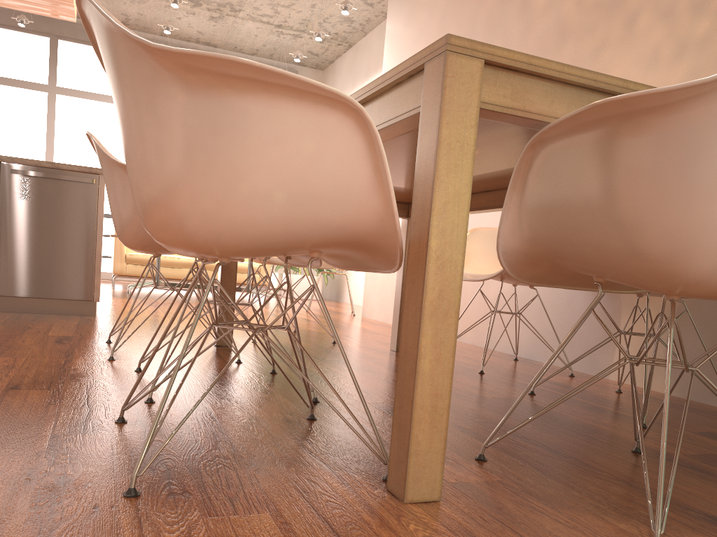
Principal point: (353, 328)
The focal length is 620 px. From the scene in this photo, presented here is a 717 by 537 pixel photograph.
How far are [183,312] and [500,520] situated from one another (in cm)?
111

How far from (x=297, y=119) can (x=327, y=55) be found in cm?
840

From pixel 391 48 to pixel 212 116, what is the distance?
487 centimetres

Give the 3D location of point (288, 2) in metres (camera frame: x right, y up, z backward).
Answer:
(-0.74, 3.72, -7.04)

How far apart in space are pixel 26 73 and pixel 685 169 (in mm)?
8915

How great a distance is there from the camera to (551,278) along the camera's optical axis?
1.41 meters

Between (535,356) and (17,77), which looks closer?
(535,356)

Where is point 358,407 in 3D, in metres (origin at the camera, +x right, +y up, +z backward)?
(0.01, -0.24, -1.85)

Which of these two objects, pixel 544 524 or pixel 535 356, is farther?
pixel 535 356

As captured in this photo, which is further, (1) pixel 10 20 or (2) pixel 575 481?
(1) pixel 10 20

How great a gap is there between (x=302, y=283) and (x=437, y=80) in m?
6.93

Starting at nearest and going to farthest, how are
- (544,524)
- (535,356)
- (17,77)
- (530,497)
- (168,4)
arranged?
1. (544,524)
2. (530,497)
3. (535,356)
4. (168,4)
5. (17,77)

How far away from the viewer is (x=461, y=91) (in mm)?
1049

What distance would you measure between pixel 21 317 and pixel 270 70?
3055 mm

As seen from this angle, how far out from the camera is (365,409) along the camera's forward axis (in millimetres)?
1231

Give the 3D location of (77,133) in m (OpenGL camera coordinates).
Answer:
(-3.67, 2.60, -8.21)

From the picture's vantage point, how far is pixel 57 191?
3.64 meters

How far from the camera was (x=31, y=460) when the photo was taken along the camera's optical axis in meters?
1.16

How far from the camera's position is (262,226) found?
1103 mm

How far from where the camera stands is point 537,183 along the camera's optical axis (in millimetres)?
1225

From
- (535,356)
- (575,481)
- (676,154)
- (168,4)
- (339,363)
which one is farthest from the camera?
(168,4)

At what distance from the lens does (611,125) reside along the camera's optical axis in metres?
1.05

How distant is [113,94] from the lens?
115 centimetres
